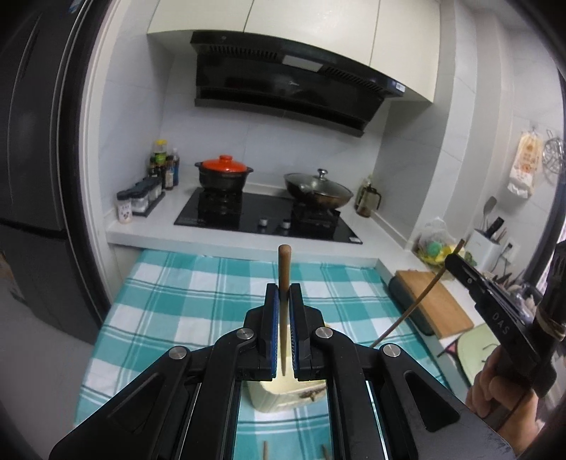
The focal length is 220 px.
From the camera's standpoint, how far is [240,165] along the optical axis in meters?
0.848

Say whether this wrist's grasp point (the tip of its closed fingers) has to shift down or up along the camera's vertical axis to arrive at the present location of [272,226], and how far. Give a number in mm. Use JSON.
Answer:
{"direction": "up", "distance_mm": 65}

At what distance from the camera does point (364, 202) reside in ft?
3.886

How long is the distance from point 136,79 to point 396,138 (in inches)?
49.79

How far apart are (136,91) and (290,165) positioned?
2.827 feet

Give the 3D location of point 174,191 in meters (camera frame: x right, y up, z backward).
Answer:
(-0.528, 0.211, -0.973)

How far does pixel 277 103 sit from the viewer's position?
2.925 ft

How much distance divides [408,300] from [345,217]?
603 millimetres

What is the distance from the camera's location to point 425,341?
47.7cm

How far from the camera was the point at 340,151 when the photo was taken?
3.749 feet

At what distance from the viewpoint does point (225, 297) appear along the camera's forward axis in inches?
21.53

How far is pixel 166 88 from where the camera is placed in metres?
0.822

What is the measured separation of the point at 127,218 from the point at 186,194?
367 mm

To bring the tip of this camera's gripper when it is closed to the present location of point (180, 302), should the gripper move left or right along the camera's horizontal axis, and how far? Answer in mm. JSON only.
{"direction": "left", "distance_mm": 254}

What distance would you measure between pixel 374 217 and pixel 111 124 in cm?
130.6

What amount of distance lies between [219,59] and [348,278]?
997 mm

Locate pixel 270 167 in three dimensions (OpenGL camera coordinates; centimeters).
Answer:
(-5.8, 35.7, -114.3)

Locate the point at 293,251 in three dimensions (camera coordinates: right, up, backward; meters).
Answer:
(0.041, -0.058, -0.715)

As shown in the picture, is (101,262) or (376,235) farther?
(376,235)

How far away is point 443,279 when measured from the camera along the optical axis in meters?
0.736

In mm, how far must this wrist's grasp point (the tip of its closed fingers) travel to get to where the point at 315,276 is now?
590

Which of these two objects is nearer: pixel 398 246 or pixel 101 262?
pixel 101 262

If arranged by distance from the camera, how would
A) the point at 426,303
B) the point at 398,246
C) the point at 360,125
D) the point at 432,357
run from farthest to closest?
the point at 360,125, the point at 398,246, the point at 426,303, the point at 432,357

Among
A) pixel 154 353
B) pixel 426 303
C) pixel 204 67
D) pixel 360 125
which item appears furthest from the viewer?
pixel 360 125

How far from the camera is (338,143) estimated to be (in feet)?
3.671

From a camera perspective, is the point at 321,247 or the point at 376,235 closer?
the point at 321,247

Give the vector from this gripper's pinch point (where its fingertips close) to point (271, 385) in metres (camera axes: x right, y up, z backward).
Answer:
(-0.018, -0.255, -0.213)
